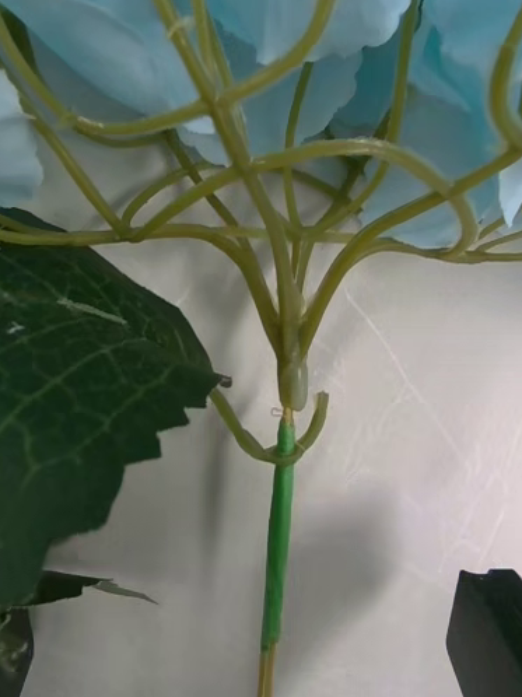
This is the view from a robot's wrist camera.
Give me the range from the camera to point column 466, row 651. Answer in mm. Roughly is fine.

101

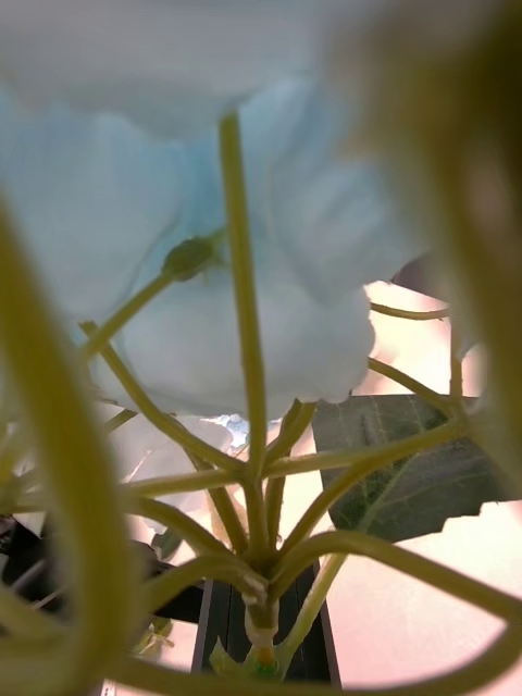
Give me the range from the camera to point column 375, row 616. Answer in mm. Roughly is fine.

437

